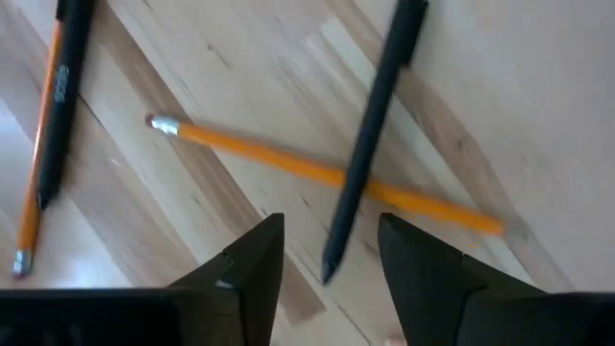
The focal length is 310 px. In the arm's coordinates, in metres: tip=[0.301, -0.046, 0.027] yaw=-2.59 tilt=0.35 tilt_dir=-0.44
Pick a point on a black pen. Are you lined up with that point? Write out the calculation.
Black pen: pixel (402, 37)
Where the gripper would land: (346, 214)
Gap right in the image ≈ 0.023 m
Gap up in the image ≈ 0.076 m
Image right, in the arm's axes = (cos(yaw), sin(yaw)) = (cos(-2.59), sin(-2.59)) = (-0.852, -0.524)
Image up, in the arm's axes = (-sin(yaw), cos(yaw)) = (0.524, -0.852)
Move = gap right × image right + gap up × image up = 0.023 × (-0.852, -0.524) + 0.076 × (0.524, -0.852) = (0.020, -0.077) m
Target = tip + move = (0.301, -0.046) + (0.020, -0.077) = (0.321, -0.123) m
Length of the move = √(0.020² + (-0.077)²) = 0.080 m
Lined up (within 0.02 m)? 0.080 ≥ 0.02, so no
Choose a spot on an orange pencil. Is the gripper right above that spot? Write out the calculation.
Orange pencil: pixel (408, 201)
Where the gripper would land: (346, 214)
Gap right in the image ≈ 0.027 m
Gap up in the image ≈ 0.006 m
Image right, in the arm's axes = (cos(yaw), sin(yaw)) = (cos(-2.59), sin(-2.59)) = (-0.852, -0.524)
Image up, in the arm's axes = (-sin(yaw), cos(yaw)) = (0.524, -0.852)
Move = gap right × image right + gap up × image up = 0.027 × (-0.852, -0.524) + 0.006 × (0.524, -0.852) = (-0.020, -0.019) m
Target = tip + move = (0.301, -0.046) + (-0.020, -0.019) = (0.281, -0.065) m
Length of the move = √((-0.020)² + (-0.019)²) = 0.028 m
Lined up (within 0.02 m)? 0.028 ≥ 0.02, so no
